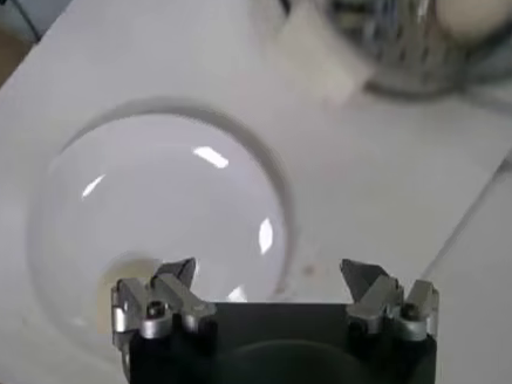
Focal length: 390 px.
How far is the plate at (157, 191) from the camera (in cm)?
46.5
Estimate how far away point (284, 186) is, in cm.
51.6
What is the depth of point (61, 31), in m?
0.45
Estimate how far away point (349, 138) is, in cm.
53.0
